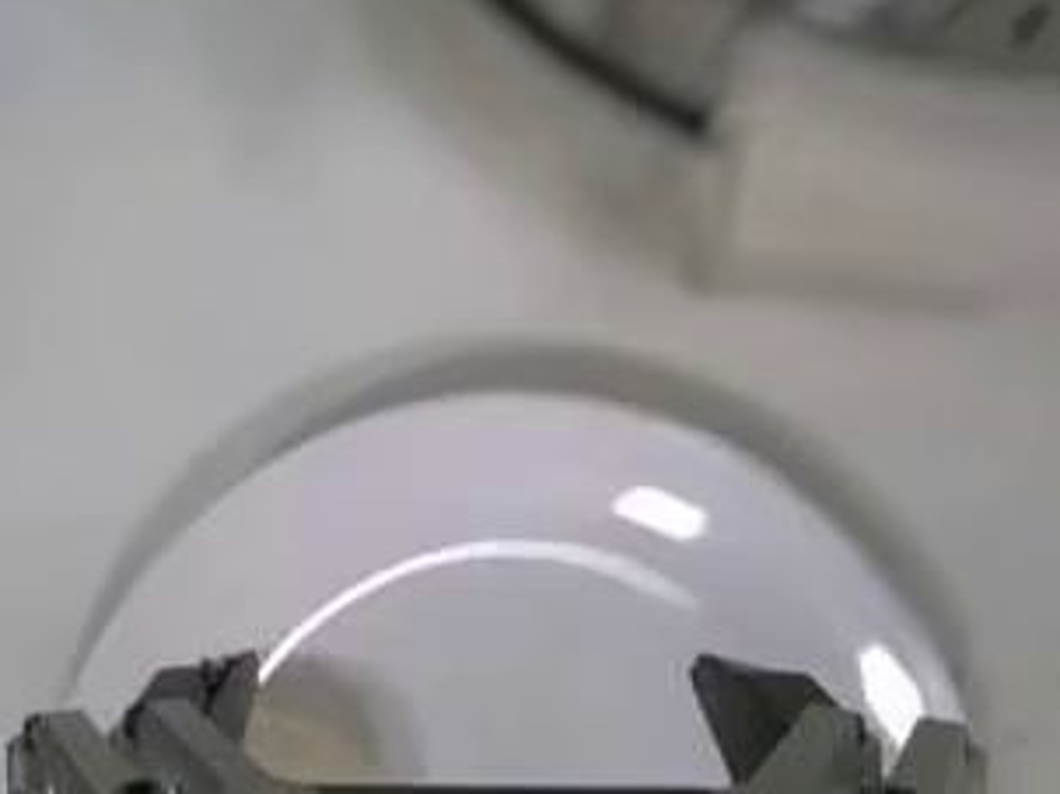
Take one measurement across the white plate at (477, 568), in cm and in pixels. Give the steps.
True size ≈ 26.0 cm
Edges: (136, 582), (902, 594)
Apparent size = sqrt((902 - 136)^2 + (594 - 582)^2) = 766 px
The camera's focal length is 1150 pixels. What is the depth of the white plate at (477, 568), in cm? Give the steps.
Distance from the camera = focal length * true size / apparent size = 1150 * 26.0 / 766 = 39.0 cm
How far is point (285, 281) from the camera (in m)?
0.419
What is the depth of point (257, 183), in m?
0.424
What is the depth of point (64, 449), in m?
0.406
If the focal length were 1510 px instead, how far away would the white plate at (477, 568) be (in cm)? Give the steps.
Distance from the camera = focal length * true size / apparent size = 1510 * 26.0 / 766 = 51.3 cm
